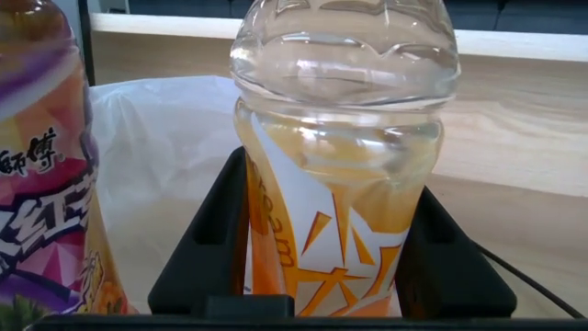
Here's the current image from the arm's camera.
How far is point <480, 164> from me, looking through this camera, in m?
The camera is 0.392m from point <480, 164>.
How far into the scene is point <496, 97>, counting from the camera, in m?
Approximately 0.357m.
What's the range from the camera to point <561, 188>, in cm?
37.6cm.
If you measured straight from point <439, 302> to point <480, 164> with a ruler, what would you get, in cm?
About 39.0cm, straight-line.
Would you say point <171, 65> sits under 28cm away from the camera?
No.
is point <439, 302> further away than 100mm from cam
No.
